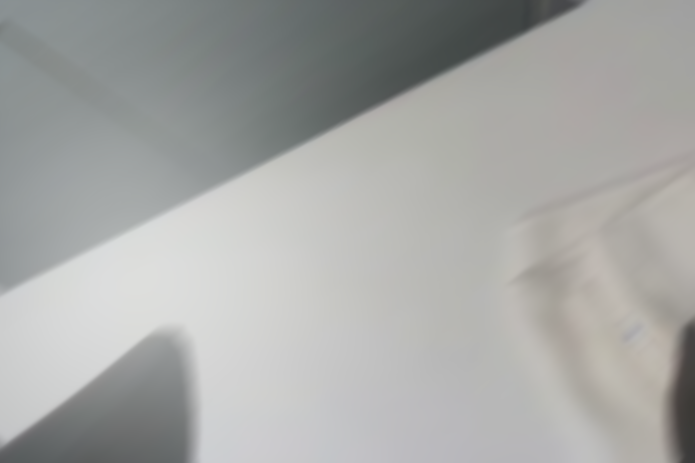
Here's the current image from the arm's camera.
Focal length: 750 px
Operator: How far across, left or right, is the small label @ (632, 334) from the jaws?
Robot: Right: 5.3 inches.
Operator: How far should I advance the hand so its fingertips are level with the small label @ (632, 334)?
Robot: About 10.7 inches.
